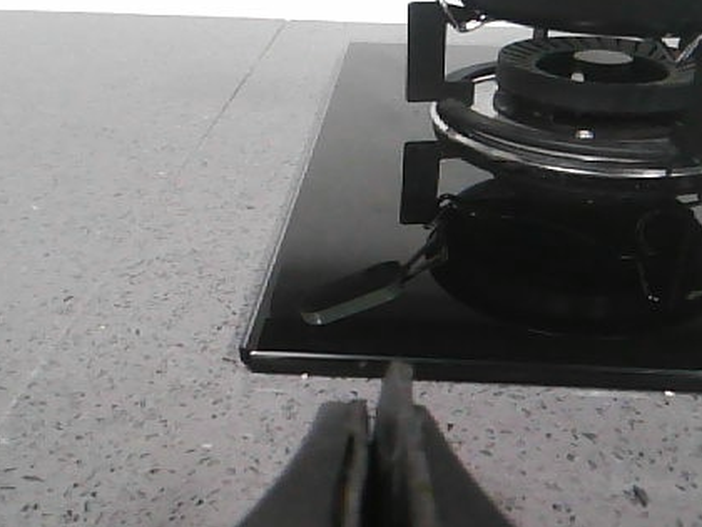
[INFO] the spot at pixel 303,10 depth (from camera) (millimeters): 698
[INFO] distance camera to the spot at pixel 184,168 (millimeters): 396
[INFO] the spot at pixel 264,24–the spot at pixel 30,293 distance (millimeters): 452
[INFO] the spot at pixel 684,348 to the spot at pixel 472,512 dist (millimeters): 188
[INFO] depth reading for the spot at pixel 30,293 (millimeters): 288
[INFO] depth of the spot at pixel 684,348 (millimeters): 252
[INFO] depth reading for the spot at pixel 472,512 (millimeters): 87
